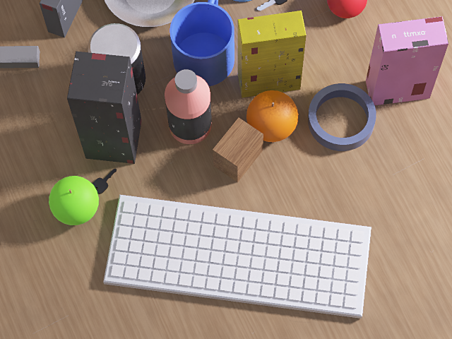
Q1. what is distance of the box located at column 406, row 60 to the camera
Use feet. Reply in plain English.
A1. Along the camera's viewing axis, the box located at column 406, row 60 is 5.4 ft out.

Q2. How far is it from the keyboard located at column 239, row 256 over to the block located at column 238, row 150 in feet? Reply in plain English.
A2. The direct distance between the keyboard located at column 239, row 256 and the block located at column 238, row 150 works out to 0.5 ft.

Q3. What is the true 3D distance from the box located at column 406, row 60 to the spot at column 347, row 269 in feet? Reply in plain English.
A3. Measured point to point, the box located at column 406, row 60 and the spot at column 347, row 269 are 1.0 ft apart.

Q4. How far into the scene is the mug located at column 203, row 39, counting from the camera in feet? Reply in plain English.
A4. From the lens, the mug located at column 203, row 39 is about 5.9 ft away.

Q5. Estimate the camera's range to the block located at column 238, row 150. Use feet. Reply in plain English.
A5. The photo places the block located at column 238, row 150 at a depth of 5.5 ft.

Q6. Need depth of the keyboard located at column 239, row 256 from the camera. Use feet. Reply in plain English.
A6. The camera depth at the keyboard located at column 239, row 256 is 5.4 ft.

